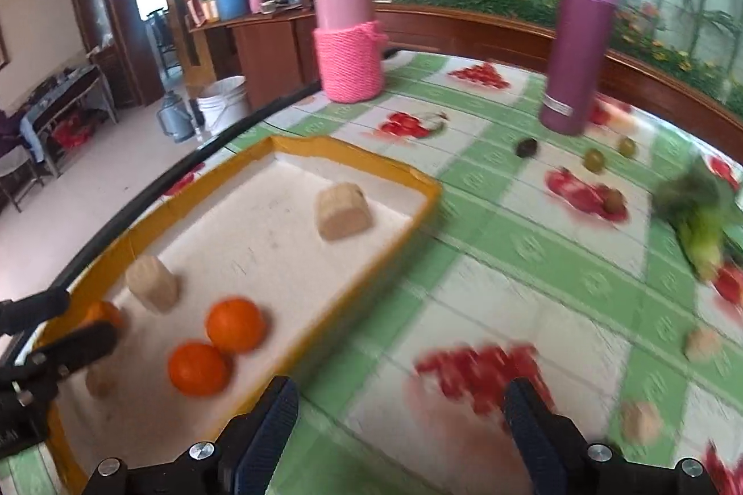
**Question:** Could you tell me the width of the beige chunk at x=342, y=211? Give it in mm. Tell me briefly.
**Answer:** The beige chunk at x=342, y=211 has a width of 35 mm.

